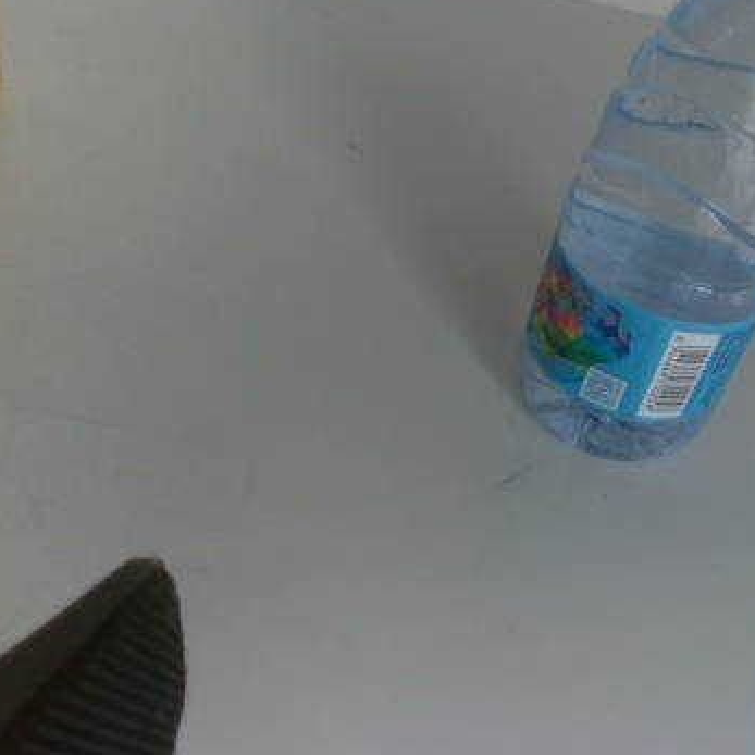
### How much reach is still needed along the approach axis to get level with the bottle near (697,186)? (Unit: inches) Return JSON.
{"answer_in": 5.9}

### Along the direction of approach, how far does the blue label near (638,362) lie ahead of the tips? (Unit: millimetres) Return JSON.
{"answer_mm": 156}

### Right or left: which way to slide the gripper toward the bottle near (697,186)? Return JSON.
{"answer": "right"}

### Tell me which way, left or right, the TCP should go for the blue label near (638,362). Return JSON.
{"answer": "right"}

